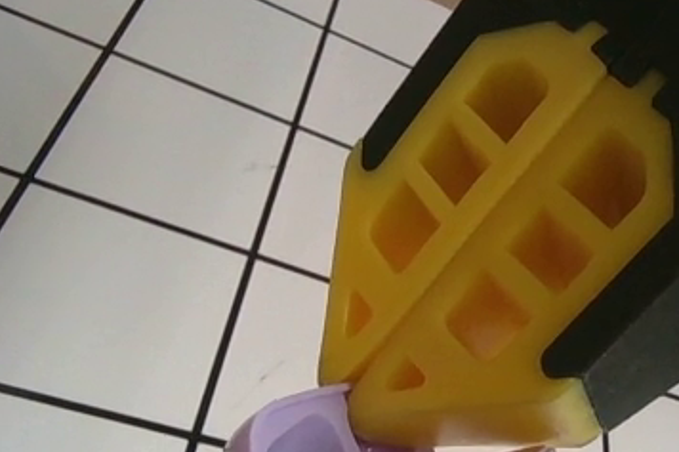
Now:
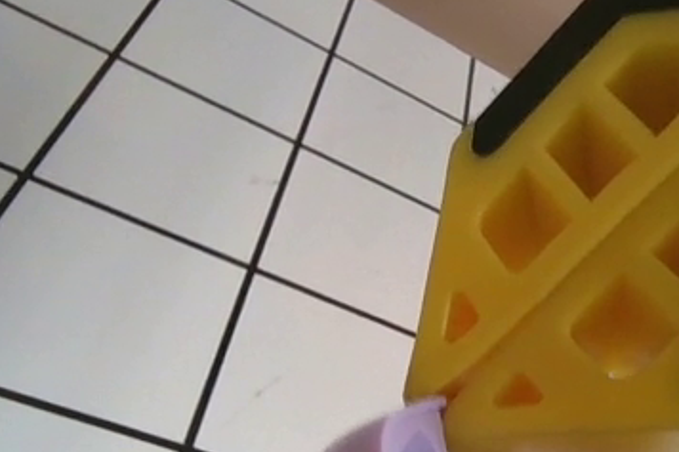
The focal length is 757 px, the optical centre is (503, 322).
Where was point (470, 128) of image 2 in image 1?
[359, 145]
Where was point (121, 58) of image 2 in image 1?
[114, 52]
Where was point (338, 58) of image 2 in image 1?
[333, 33]
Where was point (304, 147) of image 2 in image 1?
[301, 129]
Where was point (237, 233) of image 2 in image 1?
[237, 221]
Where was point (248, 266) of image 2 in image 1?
[249, 252]
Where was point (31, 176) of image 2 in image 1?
[32, 178]
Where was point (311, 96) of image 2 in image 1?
[307, 75]
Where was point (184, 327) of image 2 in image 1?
[187, 317]
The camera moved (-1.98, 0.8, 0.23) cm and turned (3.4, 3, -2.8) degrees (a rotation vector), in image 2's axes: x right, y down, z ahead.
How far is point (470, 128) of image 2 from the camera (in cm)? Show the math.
Same point in image 1: (359, 145)
Lens distortion: small
Corrected for the turn = (359, 145) rotated by (-3.4, -3, 2.8) degrees = (327, 182)
Disparity in x = 327 - 470 = -143 px
Pixels from centre = 327 - 503 = -176 px
Depth = (focal length * move right - pixels from centre * move ahead) / disparity = (757 * (-1.98) - (-176) * 0.23) / (-143) = (-1498.86 - (-40.48)) / (-143) = -1458.38 / (-143) = 10.2 cm
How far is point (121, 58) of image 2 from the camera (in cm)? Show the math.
Same point in image 1: (114, 52)
Lens distortion: small
Corrected for the turn = (114, 52) rotated by (-3.4, -3, 2.8) degrees = (84, 75)
Disparity in x = 84 - 121 = -37 px
Pixels from centre = 84 - 503 = -419 px
Depth = (focal length * move right - pixels from centre * move ahead) / disparity = (757 * (-1.98) - (-419) * 0.23) / (-37) = (-1498.86 - (-96.37)) / (-37) = -1402.49 / (-37) = 37.9 cm
